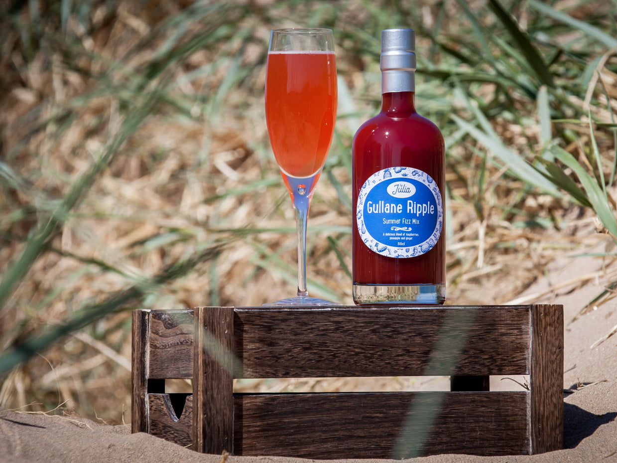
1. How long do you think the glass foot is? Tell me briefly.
0.069 m, roughly.
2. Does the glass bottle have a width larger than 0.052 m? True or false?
true
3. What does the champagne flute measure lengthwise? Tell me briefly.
Best guess, 0.250 m.
